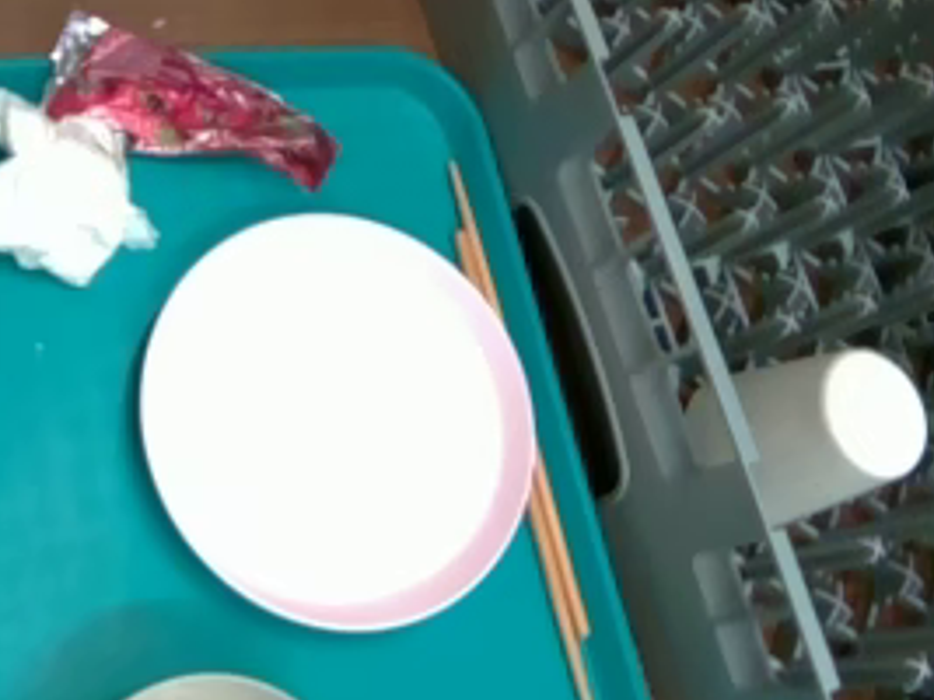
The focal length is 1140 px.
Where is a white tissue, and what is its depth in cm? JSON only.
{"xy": [47, 211], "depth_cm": 47.1}
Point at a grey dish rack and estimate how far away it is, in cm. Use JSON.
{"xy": [760, 1], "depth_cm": 67.9}
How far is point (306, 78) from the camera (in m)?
0.56
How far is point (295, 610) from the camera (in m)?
0.48
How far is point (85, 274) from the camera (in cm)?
48.5
